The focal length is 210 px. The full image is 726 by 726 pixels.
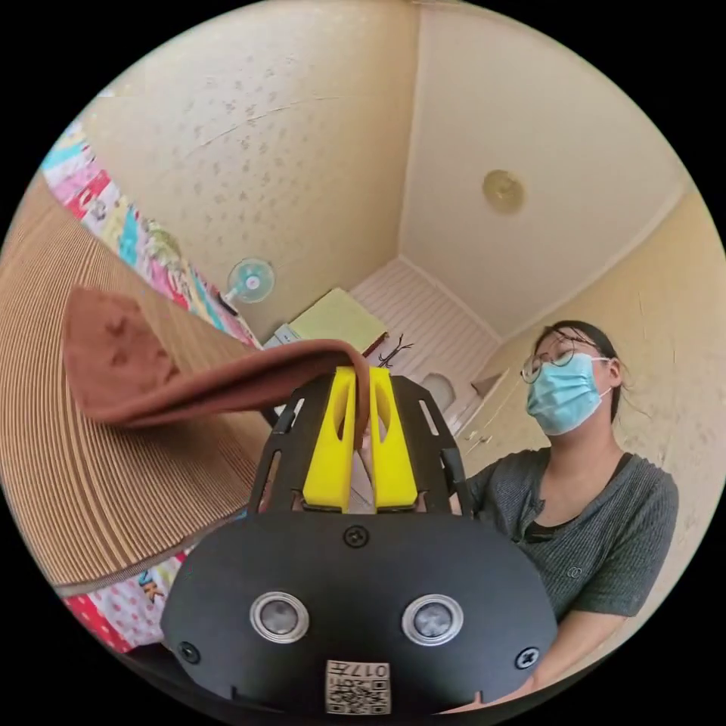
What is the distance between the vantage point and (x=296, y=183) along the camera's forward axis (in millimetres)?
1512

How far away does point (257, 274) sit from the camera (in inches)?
69.95

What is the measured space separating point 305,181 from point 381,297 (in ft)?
7.600

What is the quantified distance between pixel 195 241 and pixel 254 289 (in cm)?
75.3

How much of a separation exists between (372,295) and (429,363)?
1545mm

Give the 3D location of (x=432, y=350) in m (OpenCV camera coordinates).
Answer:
(1.132, -0.326, 3.505)

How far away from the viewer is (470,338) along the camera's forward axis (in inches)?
142.97

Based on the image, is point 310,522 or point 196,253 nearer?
point 310,522

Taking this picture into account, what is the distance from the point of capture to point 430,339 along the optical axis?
3.535 m

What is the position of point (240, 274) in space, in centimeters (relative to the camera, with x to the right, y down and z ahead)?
(-120.5, -91.2, 171.0)

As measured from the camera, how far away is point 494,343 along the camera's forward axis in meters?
3.668

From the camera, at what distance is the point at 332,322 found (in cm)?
325.3

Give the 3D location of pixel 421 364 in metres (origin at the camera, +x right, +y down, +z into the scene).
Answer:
(0.915, -0.080, 3.448)

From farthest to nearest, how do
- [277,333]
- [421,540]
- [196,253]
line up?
[277,333] > [196,253] > [421,540]

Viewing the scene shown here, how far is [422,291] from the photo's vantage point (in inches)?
145.64

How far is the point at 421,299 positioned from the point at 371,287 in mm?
925

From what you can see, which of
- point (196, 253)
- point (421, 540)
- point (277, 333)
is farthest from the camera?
point (277, 333)

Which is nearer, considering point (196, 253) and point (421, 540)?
point (421, 540)

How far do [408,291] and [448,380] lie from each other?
173.1 cm

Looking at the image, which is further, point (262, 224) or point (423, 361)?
point (423, 361)

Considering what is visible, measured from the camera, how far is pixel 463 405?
11.094 ft

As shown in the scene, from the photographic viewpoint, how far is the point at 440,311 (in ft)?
11.989

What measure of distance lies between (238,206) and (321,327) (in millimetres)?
2077
